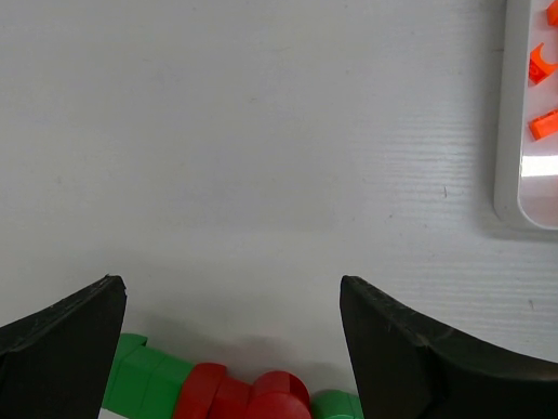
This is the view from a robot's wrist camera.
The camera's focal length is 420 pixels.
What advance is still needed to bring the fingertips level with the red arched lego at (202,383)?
8 millimeters.

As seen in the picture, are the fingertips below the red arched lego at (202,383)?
No.

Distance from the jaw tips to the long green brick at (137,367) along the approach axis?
15 millimeters.

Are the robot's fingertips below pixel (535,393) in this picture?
No.

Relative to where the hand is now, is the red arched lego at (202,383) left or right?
Left.

